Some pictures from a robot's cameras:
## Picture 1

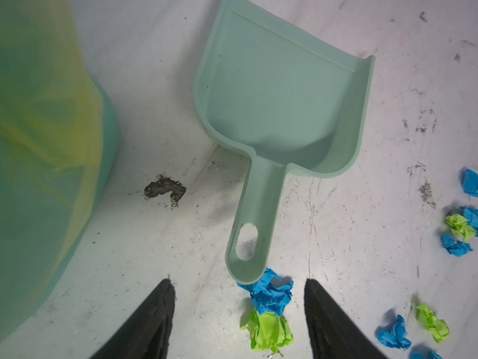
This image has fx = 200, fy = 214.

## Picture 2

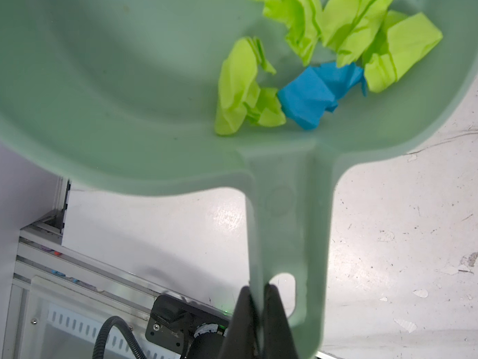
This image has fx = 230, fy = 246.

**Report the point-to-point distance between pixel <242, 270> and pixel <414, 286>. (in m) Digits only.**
0.220

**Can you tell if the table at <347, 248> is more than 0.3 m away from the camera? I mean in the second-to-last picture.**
No.

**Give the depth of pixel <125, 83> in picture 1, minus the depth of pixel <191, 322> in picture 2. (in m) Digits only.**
-0.170

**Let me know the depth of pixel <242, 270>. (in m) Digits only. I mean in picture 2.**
0.318

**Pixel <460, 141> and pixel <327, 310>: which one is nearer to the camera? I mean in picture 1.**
pixel <327, 310>

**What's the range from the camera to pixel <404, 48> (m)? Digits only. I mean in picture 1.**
0.201

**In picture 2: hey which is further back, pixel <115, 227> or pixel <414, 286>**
pixel <115, 227>

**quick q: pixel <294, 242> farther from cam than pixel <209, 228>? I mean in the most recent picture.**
No.

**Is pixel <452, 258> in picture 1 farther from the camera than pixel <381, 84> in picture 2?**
Yes.

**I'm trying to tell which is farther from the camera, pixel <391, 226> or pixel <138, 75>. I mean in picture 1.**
pixel <391, 226>

